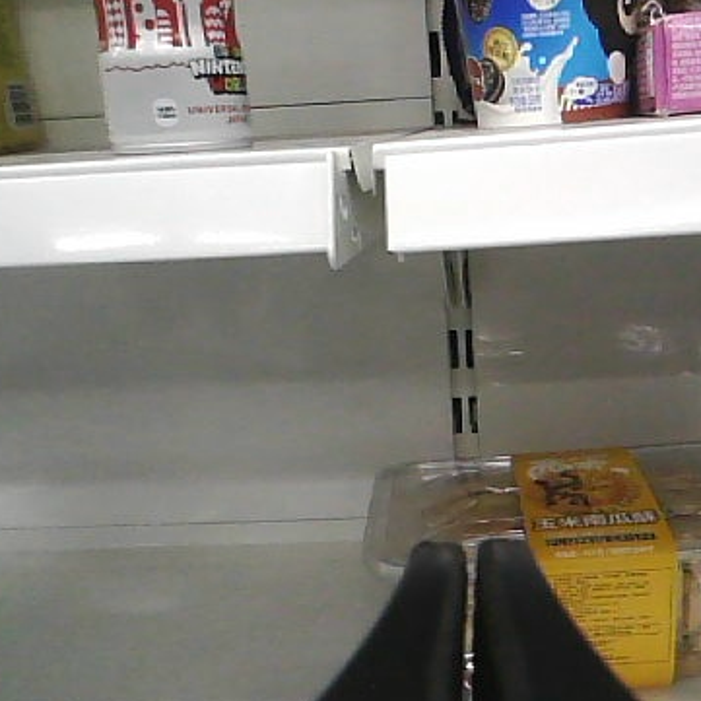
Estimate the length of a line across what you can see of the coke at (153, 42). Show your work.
Actual size ~ 4.7 cm
Edge pixels: (102, 49), (235, 33)
Size in pixels = sqrt((235 - 102)**2 + (49 - 33)**2) = 134 px
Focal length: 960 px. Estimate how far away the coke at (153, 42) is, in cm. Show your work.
Distance from the camera = focal length * actual size / size in pixels = 960 * 4.7 / 134 = 33.7 cm
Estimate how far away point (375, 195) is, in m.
0.314
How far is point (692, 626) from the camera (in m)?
0.490
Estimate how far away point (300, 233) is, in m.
0.298
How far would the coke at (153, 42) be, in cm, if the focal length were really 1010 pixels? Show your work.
Distance from the camera = focal length * actual size / size in pixels = 1010 * 4.7 / 134 = 35.4 cm
